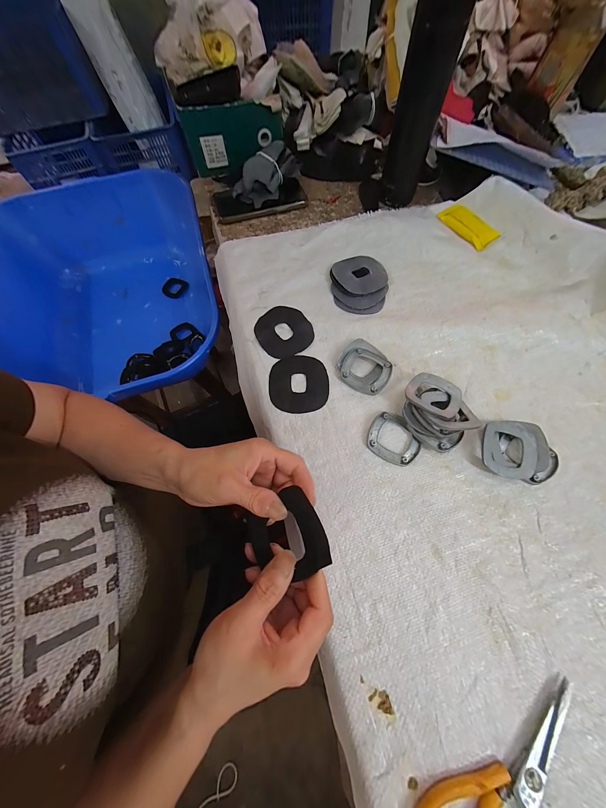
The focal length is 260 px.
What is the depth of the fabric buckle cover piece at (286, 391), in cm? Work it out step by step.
Opposite edges: (268, 384), (329, 384)
Actual size ≈ 8.0 cm
Apparent size = 329 - 268 = 61 px
Distance from the camera = focal length * actual size / apparent size = 260 * 8.0 / 61 = 34.1 cm
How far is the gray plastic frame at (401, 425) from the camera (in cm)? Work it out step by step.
Opposite edges: (370, 425), (418, 454)
Actual size ≈ 6.7 cm
Apparent size = sqrt((418 - 370)^2 + (454 - 425)^2) = 56 px
Distance from the camera = focal length * actual size / apparent size = 260 * 6.7 / 56 = 31.1 cm
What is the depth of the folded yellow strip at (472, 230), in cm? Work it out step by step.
Opposite edges: (446, 208), (490, 243)
Actual size ≈ 9.5 cm
Apparent size = sqrt((490 - 446)^2 + (243 - 208)^2) = 56 px
Distance from the camera = focal length * actual size / apparent size = 260 * 9.5 / 56 = 44.1 cm
